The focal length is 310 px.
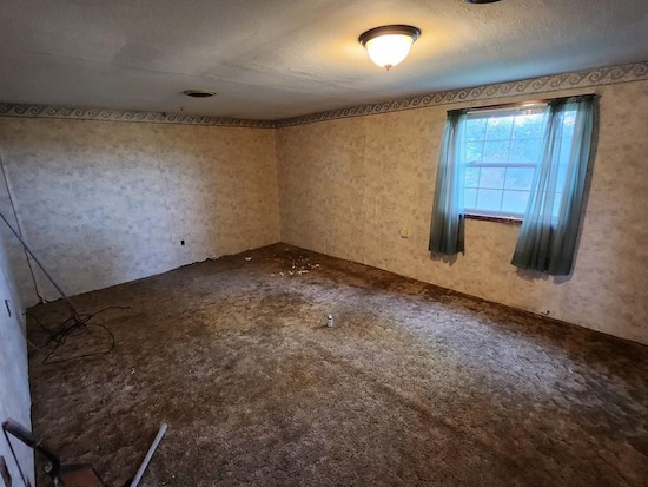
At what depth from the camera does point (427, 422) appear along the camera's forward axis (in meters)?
1.87

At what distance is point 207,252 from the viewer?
4.70 meters

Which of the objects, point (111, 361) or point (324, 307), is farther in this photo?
point (324, 307)

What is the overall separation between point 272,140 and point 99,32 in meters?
3.83

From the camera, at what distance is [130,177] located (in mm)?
3753

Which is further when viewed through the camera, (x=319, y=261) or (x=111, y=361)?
(x=319, y=261)

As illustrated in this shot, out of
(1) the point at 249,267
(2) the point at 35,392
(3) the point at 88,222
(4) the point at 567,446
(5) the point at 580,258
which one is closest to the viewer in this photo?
(4) the point at 567,446

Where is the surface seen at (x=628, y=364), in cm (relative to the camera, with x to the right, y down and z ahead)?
(219, 87, 235)

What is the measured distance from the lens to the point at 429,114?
131 inches

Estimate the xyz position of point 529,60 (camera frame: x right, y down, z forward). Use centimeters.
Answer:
(138, -124, 210)

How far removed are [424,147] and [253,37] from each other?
2407 mm

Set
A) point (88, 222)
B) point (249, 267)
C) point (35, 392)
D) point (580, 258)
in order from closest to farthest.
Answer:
point (35, 392), point (580, 258), point (88, 222), point (249, 267)

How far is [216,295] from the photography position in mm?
3521

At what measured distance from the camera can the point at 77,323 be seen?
2.86 meters

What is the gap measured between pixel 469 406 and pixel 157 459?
1.81m

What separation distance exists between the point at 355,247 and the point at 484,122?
2.19 m

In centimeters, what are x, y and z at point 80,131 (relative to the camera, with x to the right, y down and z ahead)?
(-271, -125, 334)

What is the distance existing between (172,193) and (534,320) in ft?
14.4

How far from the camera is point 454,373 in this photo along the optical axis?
2.28m

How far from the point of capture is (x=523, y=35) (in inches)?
64.4

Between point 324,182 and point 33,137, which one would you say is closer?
point 33,137

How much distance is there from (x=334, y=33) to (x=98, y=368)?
109 inches

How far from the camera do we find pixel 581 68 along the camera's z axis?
2350 mm
